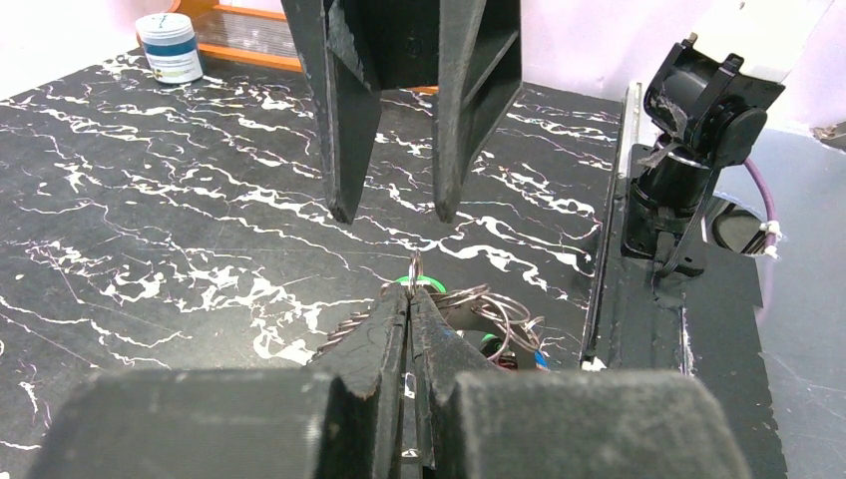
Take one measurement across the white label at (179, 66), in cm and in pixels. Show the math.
Physical span: about 6.0 cm
Endpoints: (152, 69), (200, 65)
Span in pixels = sqrt((200 - 152)^2 + (69 - 65)^2) = 48 px
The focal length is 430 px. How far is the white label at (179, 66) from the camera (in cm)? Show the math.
Distance = focal length * physical span / span in pixels = 430 * 6.0 / 48 = 53.8 cm
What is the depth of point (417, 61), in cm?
18.2
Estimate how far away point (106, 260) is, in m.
0.345
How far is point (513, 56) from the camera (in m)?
0.171
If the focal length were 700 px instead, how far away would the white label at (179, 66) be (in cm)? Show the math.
Distance = focal length * physical span / span in pixels = 700 * 6.0 / 48 = 87.5 cm
